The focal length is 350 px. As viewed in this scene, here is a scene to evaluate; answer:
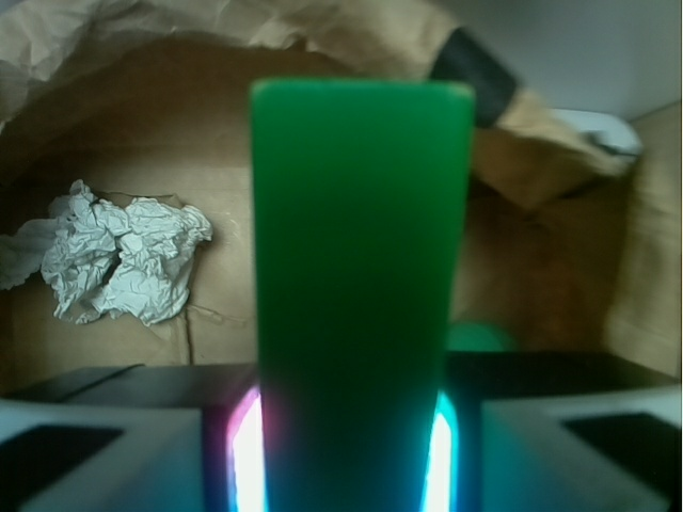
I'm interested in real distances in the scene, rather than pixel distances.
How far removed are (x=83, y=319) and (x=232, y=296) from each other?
67 mm

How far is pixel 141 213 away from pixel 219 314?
2.25 inches

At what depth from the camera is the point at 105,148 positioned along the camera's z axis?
15.6 cm

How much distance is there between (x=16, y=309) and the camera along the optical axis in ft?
0.505

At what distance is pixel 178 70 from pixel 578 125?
206 millimetres

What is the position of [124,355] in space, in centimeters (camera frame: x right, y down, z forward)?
(-9.4, 4.4, 16.1)

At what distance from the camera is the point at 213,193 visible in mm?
167

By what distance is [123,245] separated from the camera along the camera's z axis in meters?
0.145

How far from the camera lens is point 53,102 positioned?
11.9cm

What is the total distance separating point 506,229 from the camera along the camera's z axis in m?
0.173

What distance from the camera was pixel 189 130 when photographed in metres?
0.158

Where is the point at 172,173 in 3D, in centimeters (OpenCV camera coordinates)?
(-7.2, -4.2, 16.4)

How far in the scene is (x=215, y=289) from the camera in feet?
0.550

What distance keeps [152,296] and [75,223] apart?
0.043m

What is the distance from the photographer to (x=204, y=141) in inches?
6.40

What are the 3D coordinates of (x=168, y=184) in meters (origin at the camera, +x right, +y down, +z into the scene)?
(-0.074, -0.036, 0.164)

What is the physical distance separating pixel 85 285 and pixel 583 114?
0.878ft

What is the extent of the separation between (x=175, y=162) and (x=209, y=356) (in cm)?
9.4
